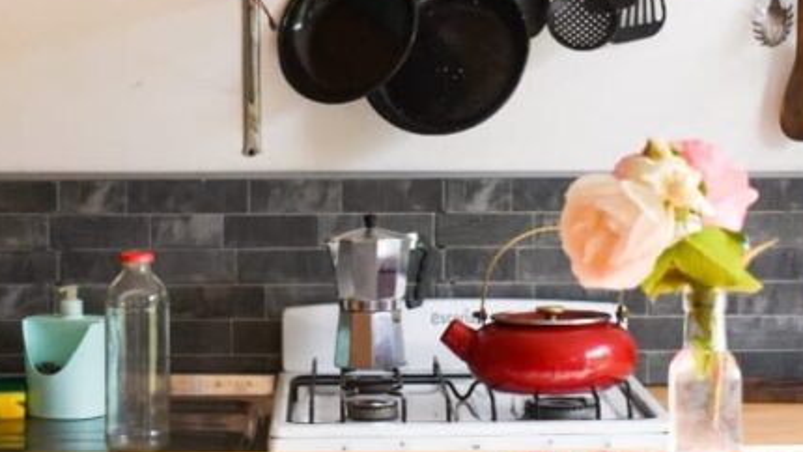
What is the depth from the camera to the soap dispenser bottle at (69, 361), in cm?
358.8
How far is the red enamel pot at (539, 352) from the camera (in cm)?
324.8
